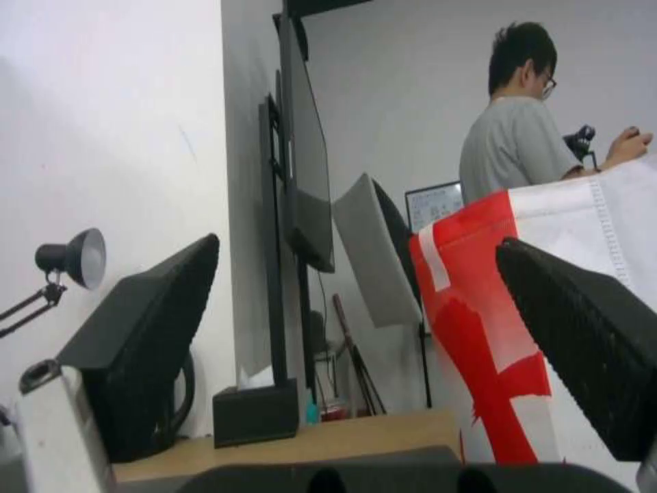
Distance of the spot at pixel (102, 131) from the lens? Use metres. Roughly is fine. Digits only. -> 1.08
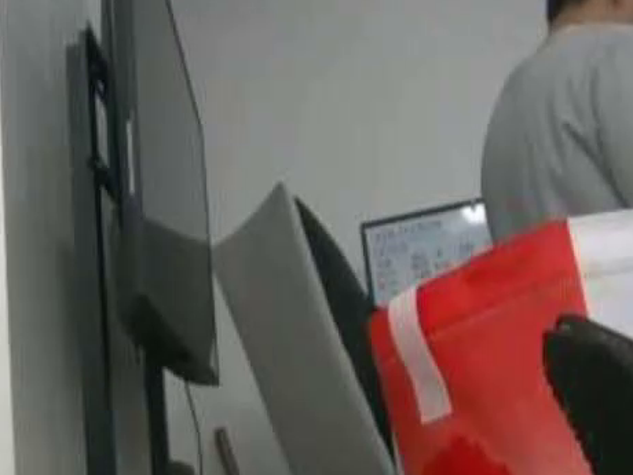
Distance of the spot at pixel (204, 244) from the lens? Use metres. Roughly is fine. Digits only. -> 1.57
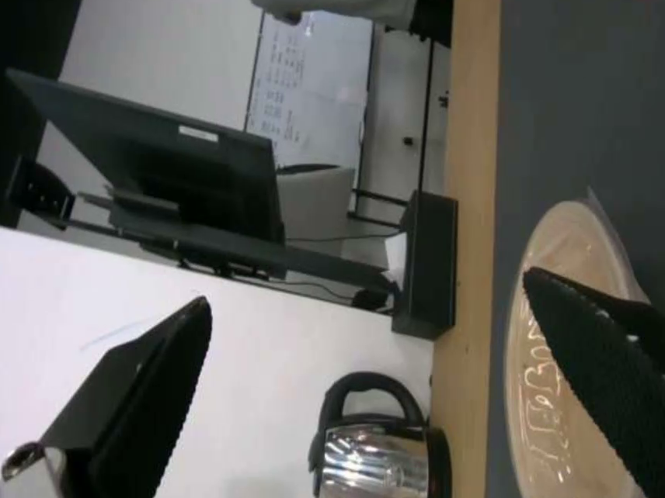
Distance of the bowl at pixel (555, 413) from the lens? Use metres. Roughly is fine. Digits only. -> 0.32
